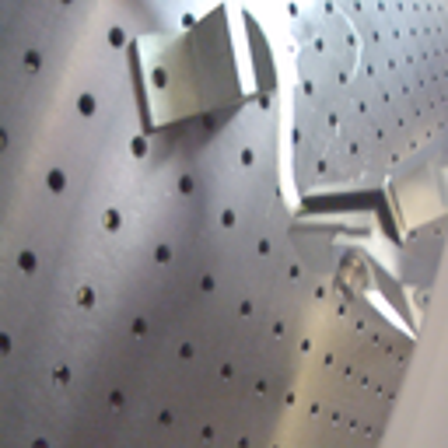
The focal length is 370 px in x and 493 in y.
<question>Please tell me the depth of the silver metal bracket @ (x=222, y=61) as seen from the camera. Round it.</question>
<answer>14 cm</answer>
